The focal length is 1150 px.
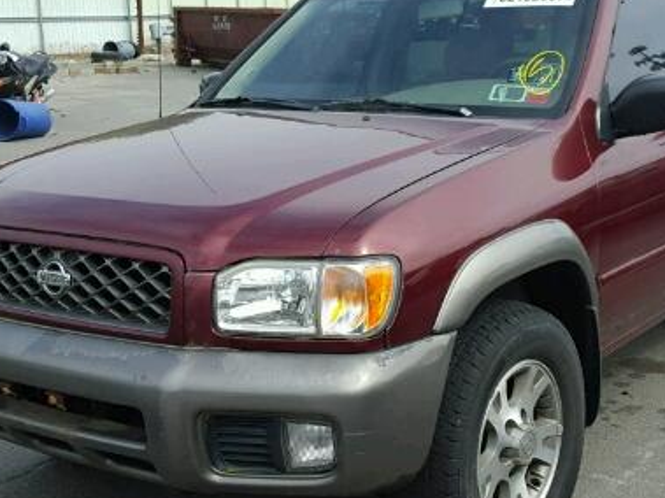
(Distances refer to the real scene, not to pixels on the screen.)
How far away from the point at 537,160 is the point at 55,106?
15169 millimetres

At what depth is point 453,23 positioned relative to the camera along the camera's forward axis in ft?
13.5

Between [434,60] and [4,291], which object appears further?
[434,60]

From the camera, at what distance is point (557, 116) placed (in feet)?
11.8

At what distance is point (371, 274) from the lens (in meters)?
2.76

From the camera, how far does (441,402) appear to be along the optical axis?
9.56 ft

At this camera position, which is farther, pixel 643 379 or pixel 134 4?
pixel 134 4

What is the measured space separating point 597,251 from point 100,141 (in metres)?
1.68

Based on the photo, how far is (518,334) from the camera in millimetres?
3098

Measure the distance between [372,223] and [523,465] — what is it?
94 cm

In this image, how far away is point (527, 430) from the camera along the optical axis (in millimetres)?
3242

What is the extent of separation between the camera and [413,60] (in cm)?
410

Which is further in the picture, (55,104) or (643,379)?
(55,104)

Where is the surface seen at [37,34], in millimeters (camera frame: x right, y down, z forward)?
(-7575, -5535, 30149)

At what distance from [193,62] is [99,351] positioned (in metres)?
24.3

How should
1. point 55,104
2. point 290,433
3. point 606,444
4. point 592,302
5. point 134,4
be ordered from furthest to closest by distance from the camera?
point 134,4, point 55,104, point 606,444, point 592,302, point 290,433

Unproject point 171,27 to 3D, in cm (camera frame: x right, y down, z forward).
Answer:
(-401, -552, 2896)

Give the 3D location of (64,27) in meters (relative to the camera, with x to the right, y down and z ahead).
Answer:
(-7.05, -5.84, 30.76)

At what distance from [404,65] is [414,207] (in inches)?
51.7

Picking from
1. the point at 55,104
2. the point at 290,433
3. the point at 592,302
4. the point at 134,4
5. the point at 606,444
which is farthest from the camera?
the point at 134,4

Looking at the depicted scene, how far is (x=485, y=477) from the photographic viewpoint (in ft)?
10.3

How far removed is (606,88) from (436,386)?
1.41 m

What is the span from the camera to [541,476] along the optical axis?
132 inches
